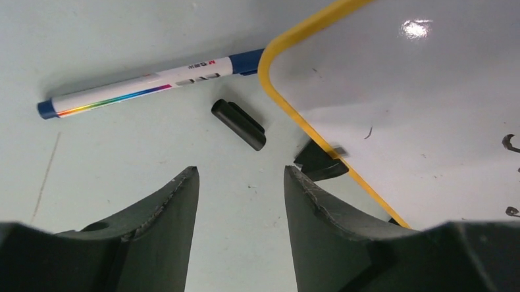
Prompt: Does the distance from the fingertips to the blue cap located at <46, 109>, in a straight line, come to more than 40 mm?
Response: yes

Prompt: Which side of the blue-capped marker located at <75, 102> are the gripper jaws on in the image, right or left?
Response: right

